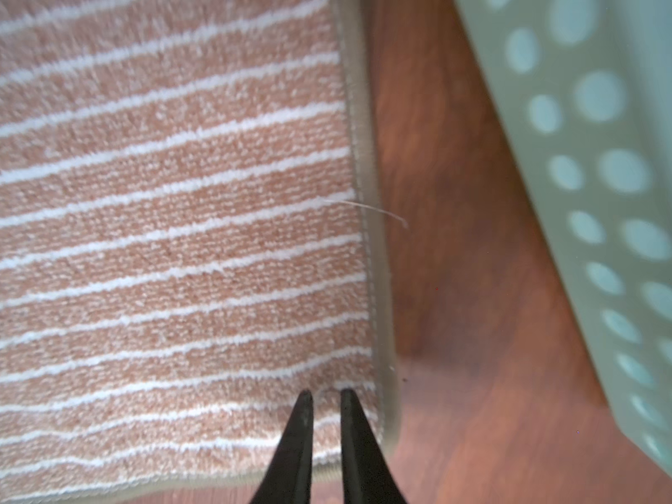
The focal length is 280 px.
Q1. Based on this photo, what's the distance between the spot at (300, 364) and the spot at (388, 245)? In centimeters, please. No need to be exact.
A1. 5

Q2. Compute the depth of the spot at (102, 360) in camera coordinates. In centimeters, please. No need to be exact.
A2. 11

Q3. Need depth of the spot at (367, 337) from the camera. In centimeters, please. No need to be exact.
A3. 11

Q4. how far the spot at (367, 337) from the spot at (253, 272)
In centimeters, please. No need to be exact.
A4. 5

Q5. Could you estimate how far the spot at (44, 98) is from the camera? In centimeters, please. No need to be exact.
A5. 9

